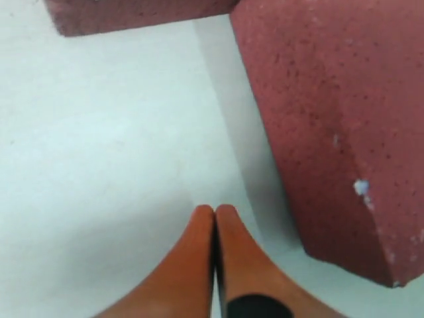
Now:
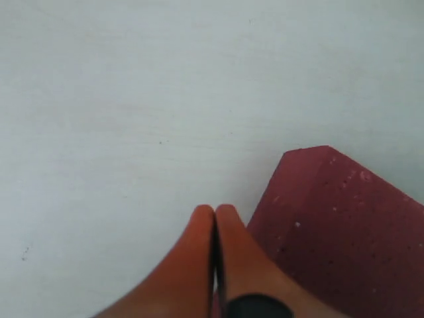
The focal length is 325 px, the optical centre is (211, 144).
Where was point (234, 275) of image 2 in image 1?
on the gripper
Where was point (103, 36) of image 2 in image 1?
out of view
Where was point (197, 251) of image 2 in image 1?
on the gripper
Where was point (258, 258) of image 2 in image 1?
on the gripper
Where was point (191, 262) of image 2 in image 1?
on the gripper
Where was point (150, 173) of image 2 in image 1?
out of view
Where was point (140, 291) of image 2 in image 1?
on the gripper
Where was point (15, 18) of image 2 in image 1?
out of view
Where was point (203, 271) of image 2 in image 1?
on the gripper
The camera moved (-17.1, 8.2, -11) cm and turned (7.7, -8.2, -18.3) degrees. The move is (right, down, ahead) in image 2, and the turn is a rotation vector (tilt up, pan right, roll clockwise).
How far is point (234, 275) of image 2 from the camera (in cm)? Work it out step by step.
Match in image 1: it moves with the camera, so can't triangulate
Estimated depth ~ 7.3 cm
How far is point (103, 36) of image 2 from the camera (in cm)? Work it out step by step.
Match in image 1: out of view, so can't triangulate
Estimated depth ~ 19.7 cm
